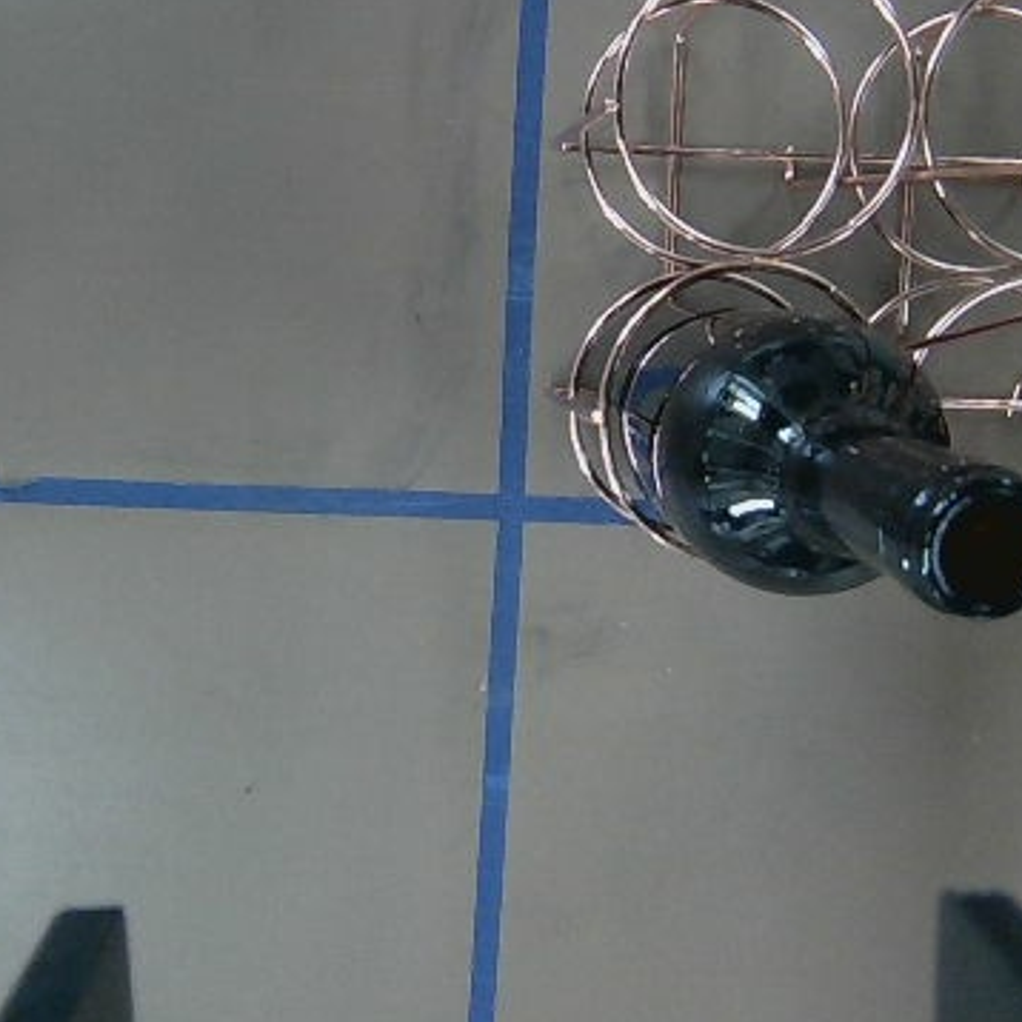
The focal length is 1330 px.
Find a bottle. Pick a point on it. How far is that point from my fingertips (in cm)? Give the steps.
Where the fingertips would meet: pixel (524, 922), depth: about 16.0 cm
Bottle: pixel (792, 452), depth: about 30.6 cm
Ahead = object depth - fingertip depth = 30.6 - 16.0 = 14.6 cm
Right of the fingertips: about 7.3 cm
Down from the fingertips: about -5.6 cm
Straight-line distance = sqrt(ahead^2 + right^2 + down^2) = sqrt(14.6^2 + 7.3^2 + (-5.6)^2) = 17.3 cm
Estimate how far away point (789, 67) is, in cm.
47.9
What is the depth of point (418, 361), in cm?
48.4
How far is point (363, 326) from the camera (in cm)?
48.2
